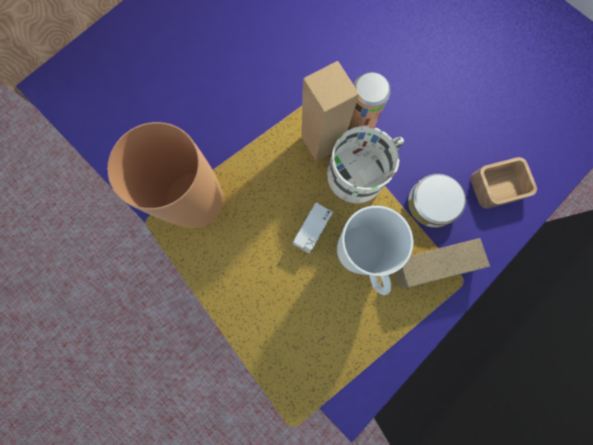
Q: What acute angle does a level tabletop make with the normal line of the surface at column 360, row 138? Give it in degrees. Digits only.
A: 0
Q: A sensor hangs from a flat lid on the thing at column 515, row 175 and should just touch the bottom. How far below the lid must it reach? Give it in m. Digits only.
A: 0.029
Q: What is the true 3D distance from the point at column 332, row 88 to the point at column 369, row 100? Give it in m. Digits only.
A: 0.072
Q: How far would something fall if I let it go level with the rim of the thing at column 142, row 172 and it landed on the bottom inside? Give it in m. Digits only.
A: 0.171
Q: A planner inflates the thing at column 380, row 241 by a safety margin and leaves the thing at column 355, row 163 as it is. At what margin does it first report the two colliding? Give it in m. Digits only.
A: 0.035
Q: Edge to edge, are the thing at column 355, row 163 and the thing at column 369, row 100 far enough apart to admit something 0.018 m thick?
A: no
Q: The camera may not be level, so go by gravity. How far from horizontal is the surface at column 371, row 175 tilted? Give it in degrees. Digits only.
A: 0
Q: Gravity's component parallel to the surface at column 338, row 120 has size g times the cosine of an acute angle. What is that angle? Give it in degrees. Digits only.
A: 0
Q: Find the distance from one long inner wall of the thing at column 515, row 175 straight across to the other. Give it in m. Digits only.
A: 0.057
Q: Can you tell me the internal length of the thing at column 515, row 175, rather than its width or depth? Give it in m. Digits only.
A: 0.071
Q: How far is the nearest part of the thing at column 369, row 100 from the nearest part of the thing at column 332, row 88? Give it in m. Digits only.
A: 0.016
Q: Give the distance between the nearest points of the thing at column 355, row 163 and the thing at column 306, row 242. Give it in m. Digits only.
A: 0.034
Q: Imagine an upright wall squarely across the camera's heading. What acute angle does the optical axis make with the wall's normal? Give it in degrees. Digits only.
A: 80
